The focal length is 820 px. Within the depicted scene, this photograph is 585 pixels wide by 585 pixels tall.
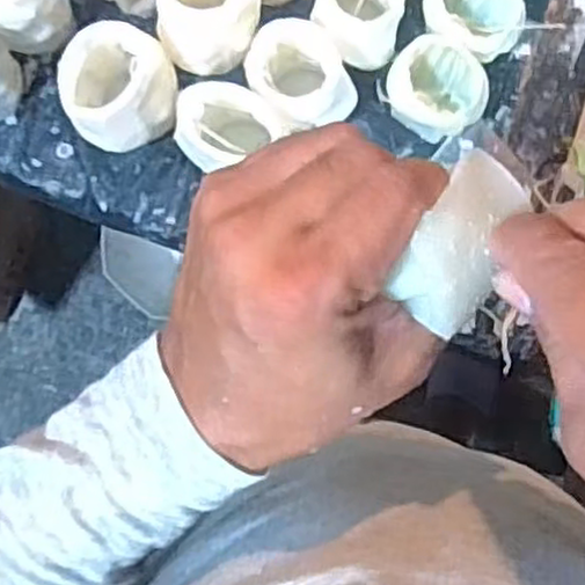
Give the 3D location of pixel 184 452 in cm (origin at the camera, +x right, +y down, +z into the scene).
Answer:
(-3.3, 5.0, 27.9)

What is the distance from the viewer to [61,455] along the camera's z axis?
296mm

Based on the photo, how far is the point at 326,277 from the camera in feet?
0.76

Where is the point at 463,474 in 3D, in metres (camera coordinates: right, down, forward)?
(0.070, 0.073, 0.333)

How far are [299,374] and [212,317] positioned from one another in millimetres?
30

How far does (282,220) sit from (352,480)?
12.9 cm

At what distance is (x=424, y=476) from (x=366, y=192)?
13.8 centimetres

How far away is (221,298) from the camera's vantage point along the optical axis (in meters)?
0.24

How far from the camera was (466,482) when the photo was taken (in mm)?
326

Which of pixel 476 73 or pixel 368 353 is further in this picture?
pixel 476 73

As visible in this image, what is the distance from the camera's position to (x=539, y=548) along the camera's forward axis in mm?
289

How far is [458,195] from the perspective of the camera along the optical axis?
25.0cm

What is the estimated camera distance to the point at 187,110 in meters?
0.60

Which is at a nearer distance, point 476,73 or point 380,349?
point 380,349

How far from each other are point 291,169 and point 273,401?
0.232ft

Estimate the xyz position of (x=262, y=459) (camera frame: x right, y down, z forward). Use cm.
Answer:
(-0.8, 5.3, 27.6)

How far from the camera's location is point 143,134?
2.059ft

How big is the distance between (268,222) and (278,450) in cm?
7.7

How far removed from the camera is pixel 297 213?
0.24 meters

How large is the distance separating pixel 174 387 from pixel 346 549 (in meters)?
0.08

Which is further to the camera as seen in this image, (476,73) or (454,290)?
(476,73)
